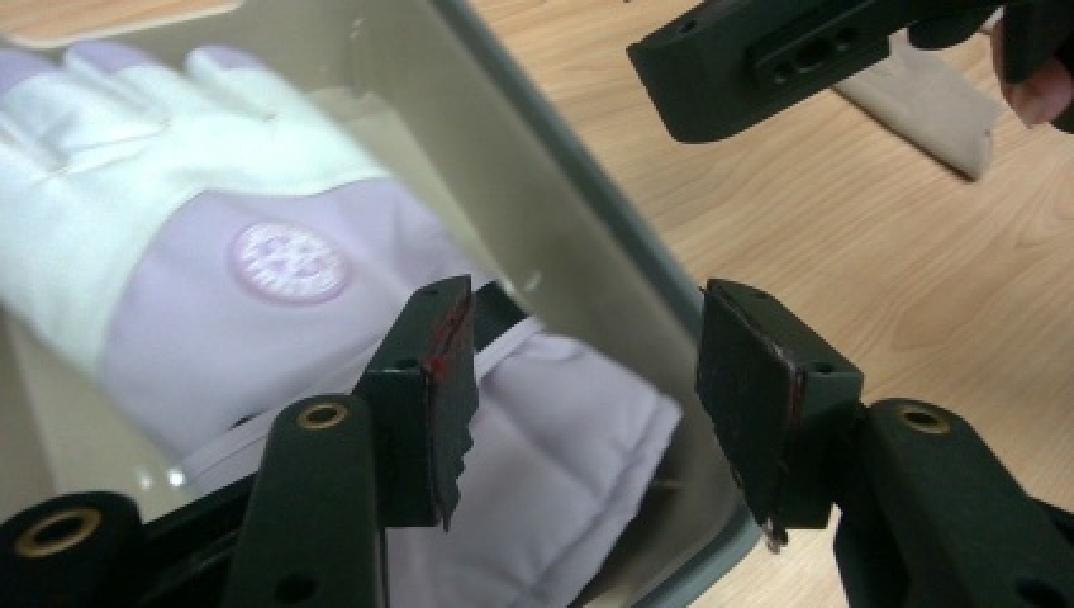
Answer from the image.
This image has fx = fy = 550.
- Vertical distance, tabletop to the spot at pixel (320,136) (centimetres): 7
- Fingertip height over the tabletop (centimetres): 11
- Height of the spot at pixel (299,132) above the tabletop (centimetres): 7
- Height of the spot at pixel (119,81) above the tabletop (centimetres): 7
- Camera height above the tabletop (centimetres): 21
